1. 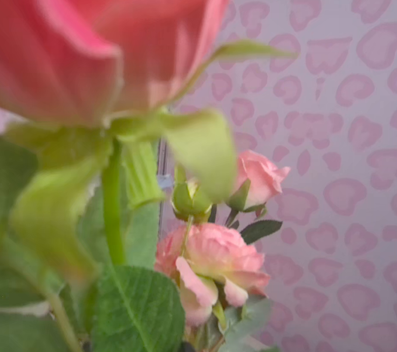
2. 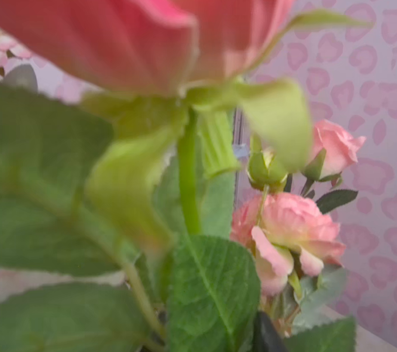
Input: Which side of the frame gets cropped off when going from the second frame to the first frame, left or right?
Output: left
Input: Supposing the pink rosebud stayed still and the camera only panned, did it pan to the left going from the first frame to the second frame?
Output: yes
